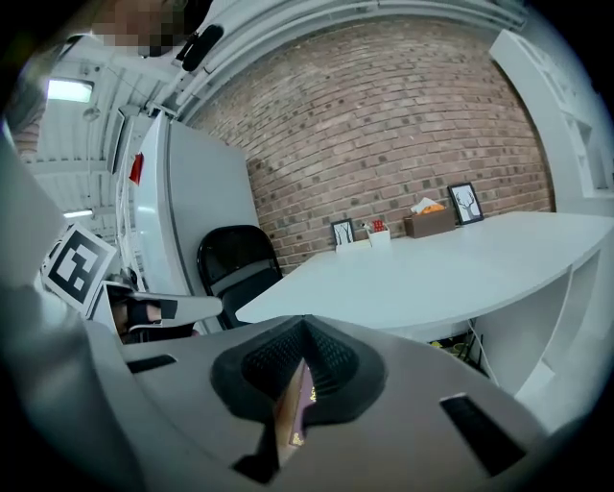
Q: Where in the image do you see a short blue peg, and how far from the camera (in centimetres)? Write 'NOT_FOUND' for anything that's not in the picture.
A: NOT_FOUND
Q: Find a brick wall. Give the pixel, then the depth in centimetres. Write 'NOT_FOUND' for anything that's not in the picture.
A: (x=384, y=126), 55.6 cm
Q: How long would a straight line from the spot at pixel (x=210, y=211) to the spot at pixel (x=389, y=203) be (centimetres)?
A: 81.8 cm.
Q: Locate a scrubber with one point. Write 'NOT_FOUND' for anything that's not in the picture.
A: NOT_FOUND
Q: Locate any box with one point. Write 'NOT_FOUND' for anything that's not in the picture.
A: (x=429, y=222)
